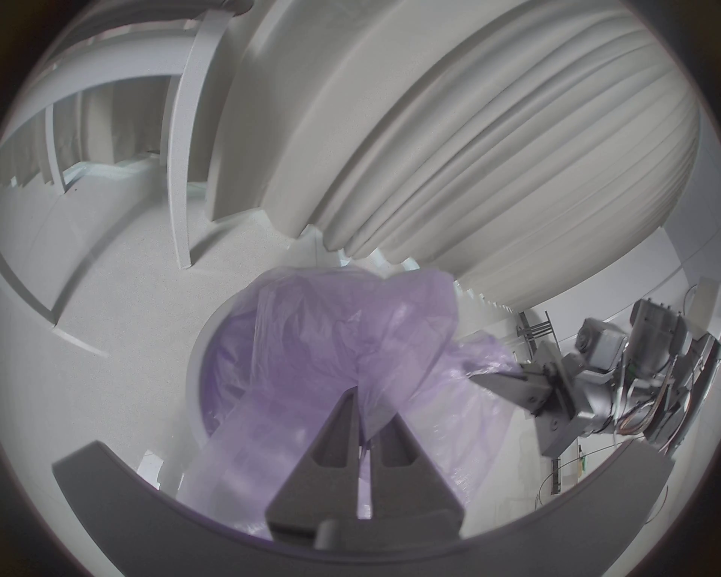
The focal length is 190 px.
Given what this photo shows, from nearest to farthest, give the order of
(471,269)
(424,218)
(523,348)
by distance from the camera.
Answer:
(424,218), (471,269), (523,348)

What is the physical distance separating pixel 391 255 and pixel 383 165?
1.218 feet

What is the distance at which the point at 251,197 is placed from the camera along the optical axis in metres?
0.419

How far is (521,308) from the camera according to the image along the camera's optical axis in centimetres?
211.4

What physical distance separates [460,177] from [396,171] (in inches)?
9.64

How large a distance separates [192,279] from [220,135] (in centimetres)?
28.1

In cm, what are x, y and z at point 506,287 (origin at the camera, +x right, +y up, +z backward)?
(106.1, 1.4, -121.8)

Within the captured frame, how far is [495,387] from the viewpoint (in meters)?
0.126

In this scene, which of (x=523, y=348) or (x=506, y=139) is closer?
(x=506, y=139)

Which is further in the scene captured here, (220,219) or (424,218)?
(424,218)

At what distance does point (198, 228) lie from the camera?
0.368 meters

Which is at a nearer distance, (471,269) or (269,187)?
(269,187)

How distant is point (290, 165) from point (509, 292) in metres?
1.687

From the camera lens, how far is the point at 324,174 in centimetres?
36.3

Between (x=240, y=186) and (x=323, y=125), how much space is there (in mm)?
223

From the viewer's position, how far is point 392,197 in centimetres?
43.2

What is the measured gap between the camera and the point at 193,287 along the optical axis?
1.047 feet

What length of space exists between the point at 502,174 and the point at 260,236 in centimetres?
68.7

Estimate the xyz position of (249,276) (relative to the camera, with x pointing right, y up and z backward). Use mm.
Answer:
(-256, 29, -409)

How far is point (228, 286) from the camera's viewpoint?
369 mm

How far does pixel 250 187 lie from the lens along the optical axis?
388mm

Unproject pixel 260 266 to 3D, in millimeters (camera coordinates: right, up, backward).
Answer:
(-242, 55, -437)

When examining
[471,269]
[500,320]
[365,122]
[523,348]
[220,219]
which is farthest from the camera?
[523,348]
